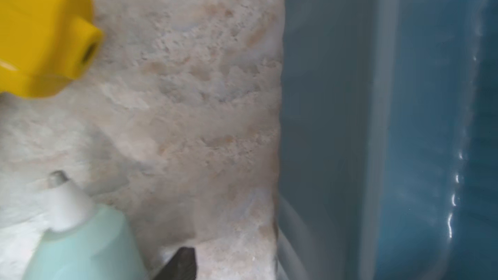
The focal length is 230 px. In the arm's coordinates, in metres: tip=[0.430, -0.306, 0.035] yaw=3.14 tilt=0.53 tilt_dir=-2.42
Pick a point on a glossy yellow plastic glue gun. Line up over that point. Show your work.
Glossy yellow plastic glue gun: at (4, 22)
Going straight down, the gripper lands at: (239, 225)
Error right in the image ≈ -0.071 m
Error up in the image ≈ 0.079 m
Image right, in the arm's axes = (cos(yaw), sin(yaw)) = (cos(3.14), sin(3.14)) = (-1.000, 0.002)
Image up, in the arm's axes = (-sin(yaw), cos(yaw)) = (-0.002, -1.000)
Move = error right × image right + error up × image up = -0.071 × (-1.000, 0.002) + 0.079 × (-0.002, -1.000) = (0.071, -0.079) m
Target = tip + move = (0.430, -0.306) + (0.071, -0.079) = (0.501, -0.385) m
Length of the move = √(0.071² + (-0.079)²) = 0.106 m
Already lined up (within 0.02 m)? 0.106 ≥ 0.02, so no
